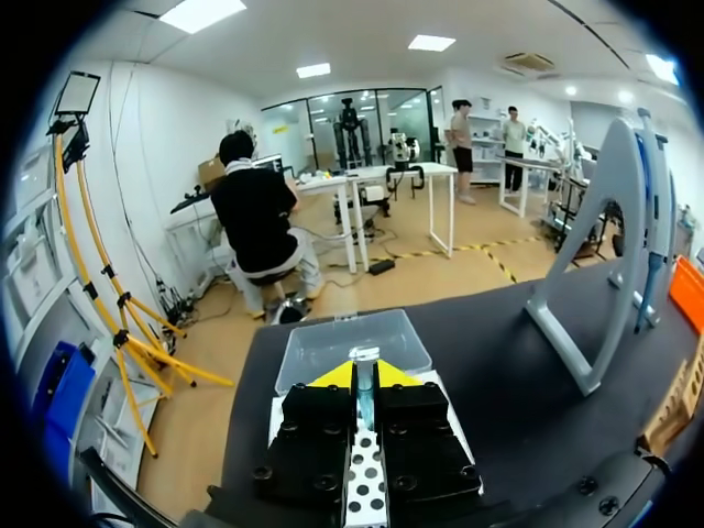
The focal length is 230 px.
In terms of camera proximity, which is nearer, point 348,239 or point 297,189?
point 297,189

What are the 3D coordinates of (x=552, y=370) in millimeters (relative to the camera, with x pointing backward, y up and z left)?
(-190, -111, -221)

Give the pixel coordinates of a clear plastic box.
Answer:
(347,344)

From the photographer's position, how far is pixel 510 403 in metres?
0.176

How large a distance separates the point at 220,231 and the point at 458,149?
324.7 cm

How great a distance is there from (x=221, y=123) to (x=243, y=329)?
323.8cm

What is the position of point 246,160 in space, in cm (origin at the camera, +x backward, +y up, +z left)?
(-99.3, 59.7, 60.3)

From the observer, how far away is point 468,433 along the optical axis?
6.40 inches

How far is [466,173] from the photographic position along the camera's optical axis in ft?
9.494

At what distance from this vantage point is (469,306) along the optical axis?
1.002 ft

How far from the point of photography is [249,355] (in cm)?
27.7

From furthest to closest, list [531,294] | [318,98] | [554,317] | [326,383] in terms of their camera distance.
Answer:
[318,98], [531,294], [554,317], [326,383]

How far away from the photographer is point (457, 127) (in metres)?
2.548

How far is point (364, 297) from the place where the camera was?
5.230 ft

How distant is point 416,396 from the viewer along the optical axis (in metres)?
0.086

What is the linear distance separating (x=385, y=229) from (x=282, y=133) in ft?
13.508

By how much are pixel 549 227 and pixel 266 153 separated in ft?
18.389

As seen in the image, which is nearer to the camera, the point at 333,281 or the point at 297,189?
the point at 297,189
